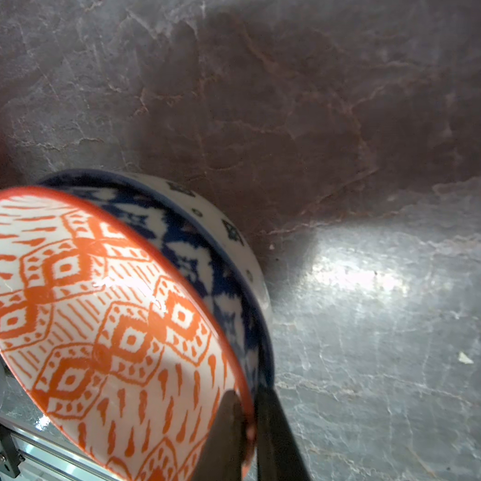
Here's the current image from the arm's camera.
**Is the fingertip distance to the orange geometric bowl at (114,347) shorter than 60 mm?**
no

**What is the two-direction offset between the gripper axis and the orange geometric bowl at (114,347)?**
left 62 mm; down 21 mm

